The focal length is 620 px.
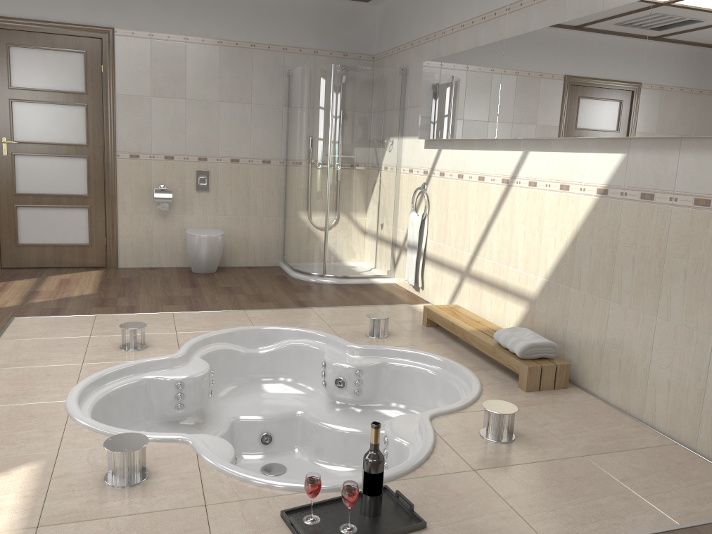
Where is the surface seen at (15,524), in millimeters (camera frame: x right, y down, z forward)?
(-1041, 787, 1907)

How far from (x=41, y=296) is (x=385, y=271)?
9.33 feet

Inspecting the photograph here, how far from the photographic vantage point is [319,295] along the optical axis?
201 inches

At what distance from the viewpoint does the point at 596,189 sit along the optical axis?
319 cm

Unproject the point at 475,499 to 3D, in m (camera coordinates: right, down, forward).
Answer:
(0.42, 0.81, 2.18)

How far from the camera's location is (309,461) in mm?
3681

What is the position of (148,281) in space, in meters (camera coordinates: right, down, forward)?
(-1.78, 0.12, 5.34)

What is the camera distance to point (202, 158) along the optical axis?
5886 millimetres

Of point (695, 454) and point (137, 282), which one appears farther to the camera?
point (137, 282)

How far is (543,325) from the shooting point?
3626 mm

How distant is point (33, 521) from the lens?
1.93 m

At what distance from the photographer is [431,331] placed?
4.23m

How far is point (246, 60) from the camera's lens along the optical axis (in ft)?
19.2

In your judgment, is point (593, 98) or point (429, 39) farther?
point (429, 39)

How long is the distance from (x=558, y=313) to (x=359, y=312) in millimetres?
1612

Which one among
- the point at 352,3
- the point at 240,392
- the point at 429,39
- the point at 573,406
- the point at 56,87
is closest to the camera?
the point at 573,406

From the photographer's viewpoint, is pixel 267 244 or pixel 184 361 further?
pixel 267 244

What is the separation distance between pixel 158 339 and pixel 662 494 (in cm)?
278

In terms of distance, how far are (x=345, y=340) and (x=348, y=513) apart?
1.95m

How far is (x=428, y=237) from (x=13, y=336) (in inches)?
119

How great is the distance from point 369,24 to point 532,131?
3.18 m

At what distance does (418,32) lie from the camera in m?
5.22

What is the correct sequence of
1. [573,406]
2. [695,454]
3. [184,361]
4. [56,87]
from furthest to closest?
[56,87]
[184,361]
[573,406]
[695,454]
